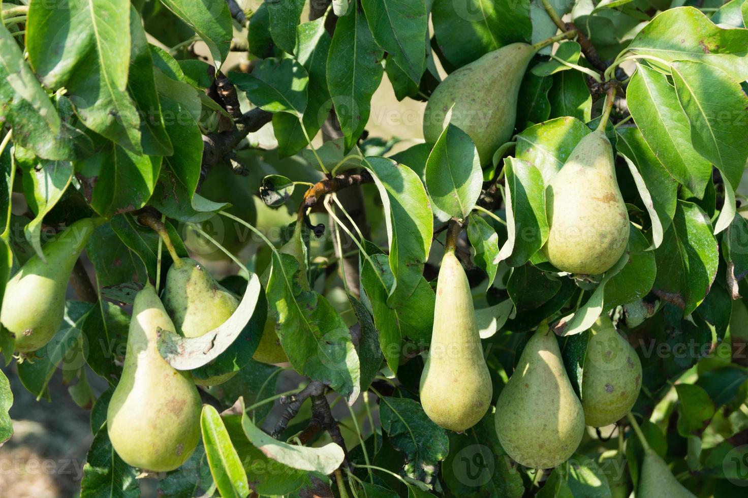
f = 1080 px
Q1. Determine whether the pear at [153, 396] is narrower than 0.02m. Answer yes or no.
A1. No.

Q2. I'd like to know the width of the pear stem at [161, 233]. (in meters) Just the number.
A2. 0.006

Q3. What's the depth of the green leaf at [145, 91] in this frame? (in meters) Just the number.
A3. 0.605

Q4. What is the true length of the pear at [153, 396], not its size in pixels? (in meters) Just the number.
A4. 0.107

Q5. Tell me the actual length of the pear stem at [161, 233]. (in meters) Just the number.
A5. 0.041

